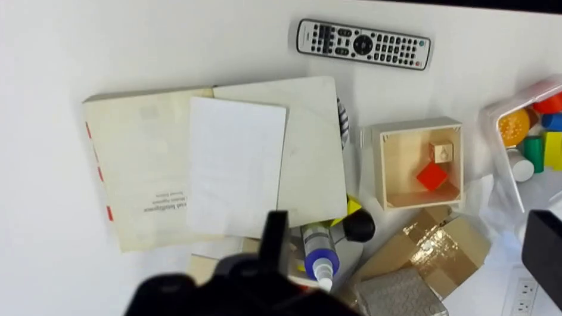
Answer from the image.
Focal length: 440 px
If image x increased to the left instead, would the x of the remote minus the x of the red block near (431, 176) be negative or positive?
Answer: positive
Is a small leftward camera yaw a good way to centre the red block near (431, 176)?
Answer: no
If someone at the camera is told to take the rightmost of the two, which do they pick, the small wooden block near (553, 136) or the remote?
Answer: the small wooden block
